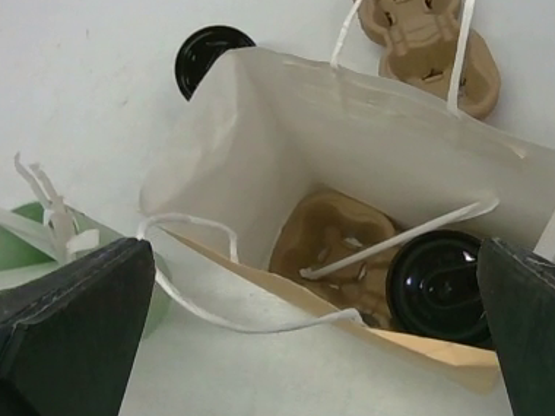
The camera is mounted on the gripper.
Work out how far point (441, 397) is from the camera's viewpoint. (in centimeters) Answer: It's about 50.0 cm away.
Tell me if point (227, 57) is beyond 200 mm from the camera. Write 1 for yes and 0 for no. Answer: 1
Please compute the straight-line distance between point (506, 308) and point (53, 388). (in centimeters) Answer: roughly 9.1 cm
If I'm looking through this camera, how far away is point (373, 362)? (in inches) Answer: Its depth is about 20.8 in.
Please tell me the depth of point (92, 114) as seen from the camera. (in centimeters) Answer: Its depth is about 71.7 cm.
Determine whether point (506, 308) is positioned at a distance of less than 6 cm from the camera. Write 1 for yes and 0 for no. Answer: 0
